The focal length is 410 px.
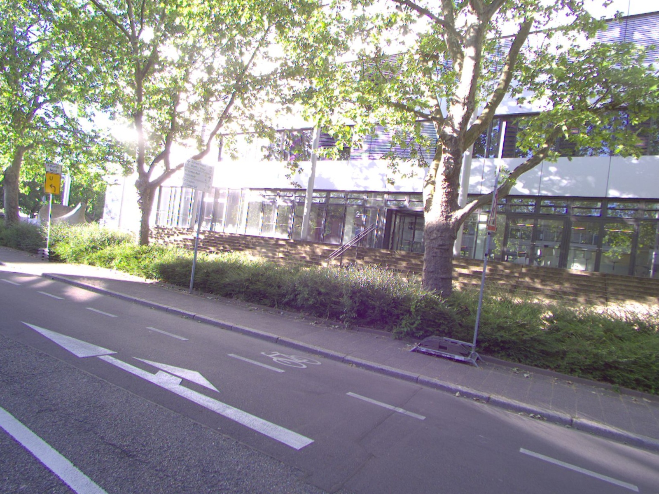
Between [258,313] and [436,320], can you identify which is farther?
[258,313]

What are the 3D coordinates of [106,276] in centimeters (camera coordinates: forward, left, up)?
(1245, 699, -88)

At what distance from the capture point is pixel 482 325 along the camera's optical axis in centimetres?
780

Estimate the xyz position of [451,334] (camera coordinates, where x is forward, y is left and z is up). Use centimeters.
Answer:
(793, -236, -163)

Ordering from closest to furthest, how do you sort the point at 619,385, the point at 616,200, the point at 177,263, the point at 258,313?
the point at 619,385
the point at 258,313
the point at 177,263
the point at 616,200

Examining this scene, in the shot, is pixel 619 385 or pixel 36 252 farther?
pixel 36 252

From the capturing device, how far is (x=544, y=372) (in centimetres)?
704

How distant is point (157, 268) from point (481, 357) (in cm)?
945

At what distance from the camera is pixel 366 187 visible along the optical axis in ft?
76.2

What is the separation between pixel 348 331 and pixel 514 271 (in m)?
8.79

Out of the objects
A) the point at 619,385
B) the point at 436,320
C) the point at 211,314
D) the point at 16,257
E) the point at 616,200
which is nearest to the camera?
the point at 619,385

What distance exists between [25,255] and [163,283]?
8.48 m

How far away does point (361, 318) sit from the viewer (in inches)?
361

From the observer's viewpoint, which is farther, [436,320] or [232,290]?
[232,290]

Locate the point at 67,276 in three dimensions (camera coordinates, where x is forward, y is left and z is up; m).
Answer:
(11.64, 7.72, -0.85)

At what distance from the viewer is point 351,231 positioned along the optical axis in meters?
24.6

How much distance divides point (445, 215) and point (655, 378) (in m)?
4.33

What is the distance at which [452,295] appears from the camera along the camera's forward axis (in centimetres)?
884

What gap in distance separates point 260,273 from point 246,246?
10.0 metres

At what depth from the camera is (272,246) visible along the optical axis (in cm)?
1986

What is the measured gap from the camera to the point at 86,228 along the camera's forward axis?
16.1m

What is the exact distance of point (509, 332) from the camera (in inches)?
299

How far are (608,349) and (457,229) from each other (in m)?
3.33
